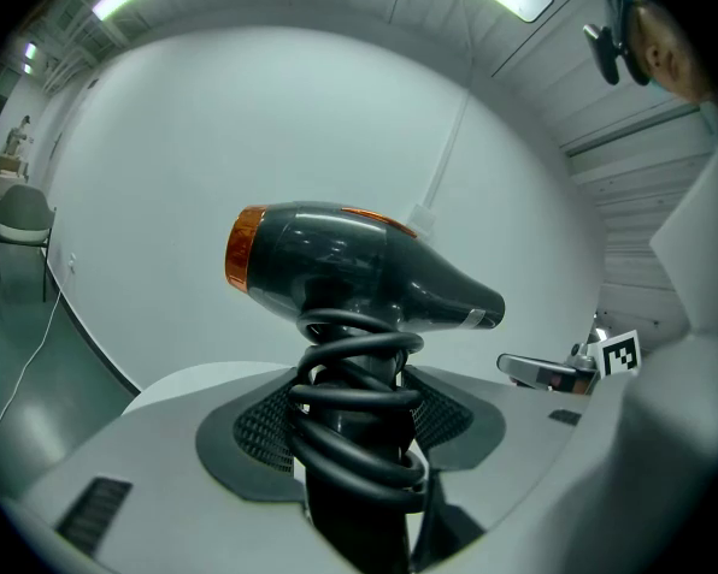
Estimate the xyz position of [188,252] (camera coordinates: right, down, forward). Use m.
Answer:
(-0.579, -0.116, 0.473)

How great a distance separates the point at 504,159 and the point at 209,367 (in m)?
1.32

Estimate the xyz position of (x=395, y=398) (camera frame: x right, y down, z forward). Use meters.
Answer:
(0.019, 0.058, 0.084)

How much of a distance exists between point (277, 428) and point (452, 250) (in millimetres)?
687

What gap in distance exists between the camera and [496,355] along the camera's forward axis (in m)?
0.72

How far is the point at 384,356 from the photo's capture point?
99 millimetres

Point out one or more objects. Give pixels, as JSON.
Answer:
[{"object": "cord", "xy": [355, 397]}]

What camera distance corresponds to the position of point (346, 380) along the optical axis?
96 millimetres

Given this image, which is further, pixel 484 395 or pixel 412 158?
pixel 412 158

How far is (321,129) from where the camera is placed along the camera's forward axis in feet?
1.60

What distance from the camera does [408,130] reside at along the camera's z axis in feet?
1.74

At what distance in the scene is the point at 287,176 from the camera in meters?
0.50

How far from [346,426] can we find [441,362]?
2.315 feet

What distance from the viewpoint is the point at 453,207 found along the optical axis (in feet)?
1.95

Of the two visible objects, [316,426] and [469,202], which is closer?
[316,426]

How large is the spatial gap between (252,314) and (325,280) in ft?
1.80

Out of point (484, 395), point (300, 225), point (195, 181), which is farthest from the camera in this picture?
point (195, 181)

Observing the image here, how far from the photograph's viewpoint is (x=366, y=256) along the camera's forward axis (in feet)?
0.34
